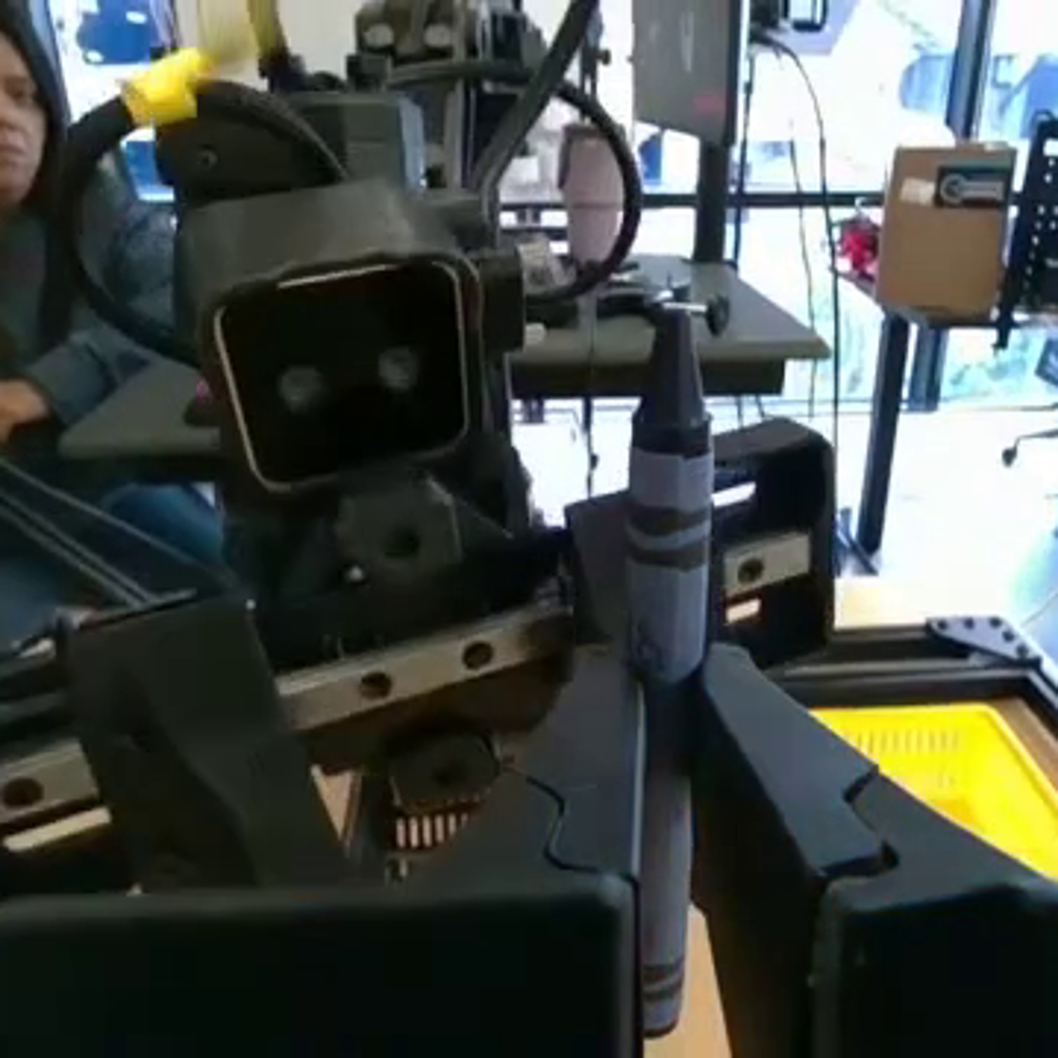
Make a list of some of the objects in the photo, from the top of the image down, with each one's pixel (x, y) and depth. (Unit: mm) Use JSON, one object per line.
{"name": "cardboard box", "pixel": [944, 216], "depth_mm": 2147}
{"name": "black desk", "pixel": [142, 424], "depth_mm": 970}

